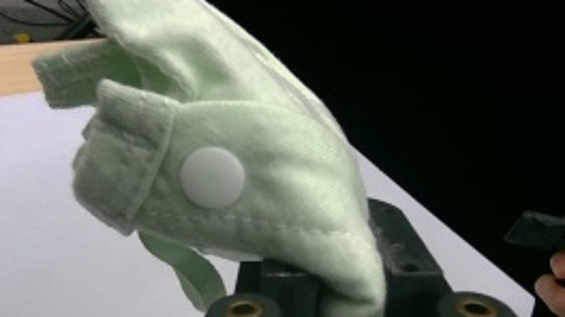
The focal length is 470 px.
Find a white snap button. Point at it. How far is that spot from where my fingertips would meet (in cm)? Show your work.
Where the fingertips would meet: at (332, 234), depth ≈ 11.4 cm
White snap button: at (210, 176), depth ≈ 8.0 cm
Forward = object depth − fingertip depth = 8.0 − 11.4 = -3.4 cm
Right of the fingertips ≈ -2.4 cm
Down from the fingertips ≈ -1.2 cm
Straight-line distance = √(forward² + right² + down²) = √((-3.4)² + (-2.4)² + (-1.2)²) = 4.3 cm
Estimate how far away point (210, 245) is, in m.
0.09
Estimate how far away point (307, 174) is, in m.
0.08
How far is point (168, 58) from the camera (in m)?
0.08
